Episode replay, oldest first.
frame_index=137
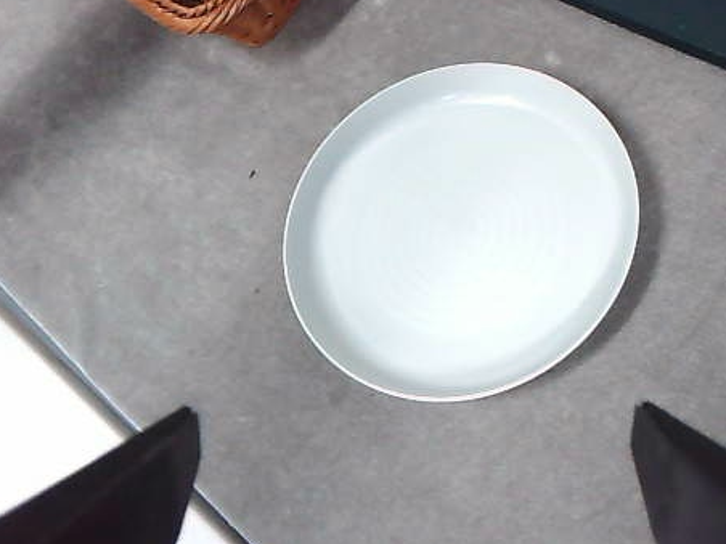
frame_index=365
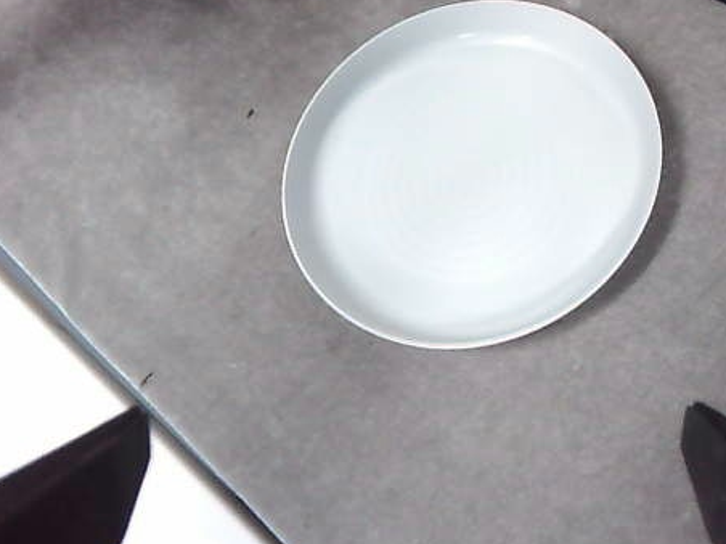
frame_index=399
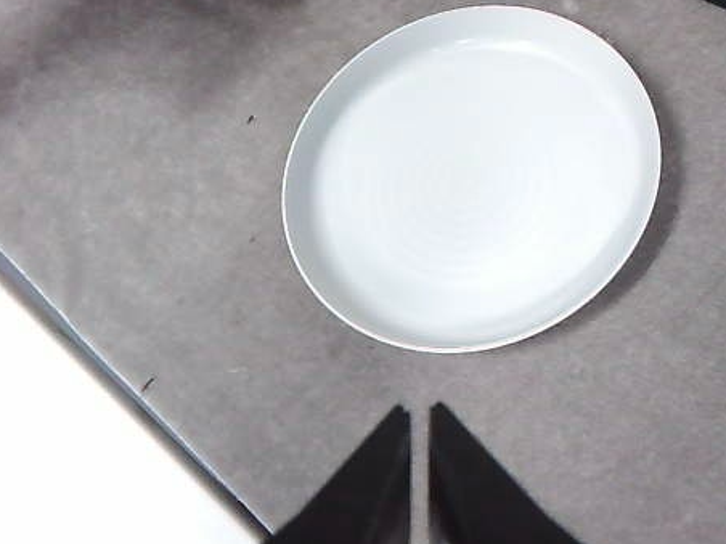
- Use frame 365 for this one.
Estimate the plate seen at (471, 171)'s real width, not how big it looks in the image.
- Approx. 18.6 cm.
